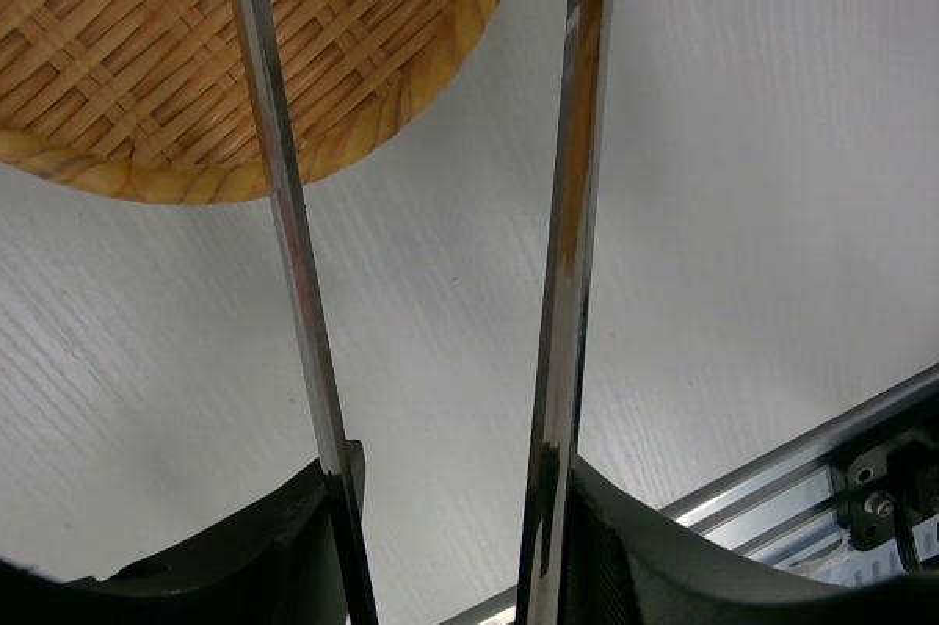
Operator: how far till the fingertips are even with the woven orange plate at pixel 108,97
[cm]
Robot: 6.8 cm
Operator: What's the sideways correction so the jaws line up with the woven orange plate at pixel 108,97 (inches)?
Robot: 3.4 in left
